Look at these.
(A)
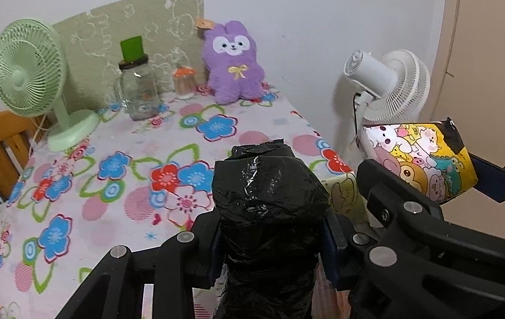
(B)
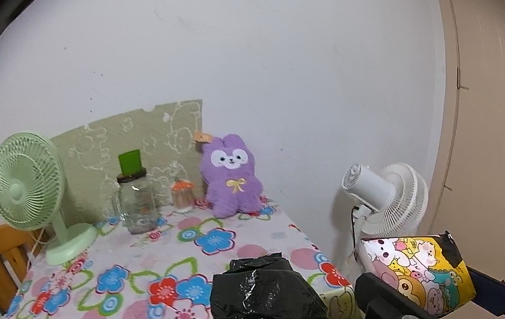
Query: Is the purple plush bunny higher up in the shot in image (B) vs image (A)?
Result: No.
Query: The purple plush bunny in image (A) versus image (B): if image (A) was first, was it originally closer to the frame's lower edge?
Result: No.
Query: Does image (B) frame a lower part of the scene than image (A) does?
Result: No.
